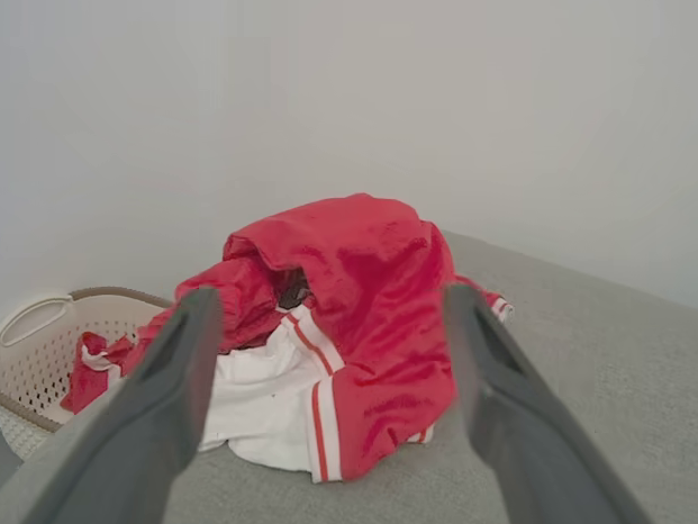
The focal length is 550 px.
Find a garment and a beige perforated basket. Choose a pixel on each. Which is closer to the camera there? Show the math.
Garment: at (365, 390), depth: about 29.8 cm
Beige perforated basket: at (20, 368), depth: about 68.5 cm
Compare the depths: 29.8 < 68.5
Closer: garment
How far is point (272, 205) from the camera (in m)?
0.88
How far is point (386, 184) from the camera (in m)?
0.77
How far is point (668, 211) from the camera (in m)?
0.62
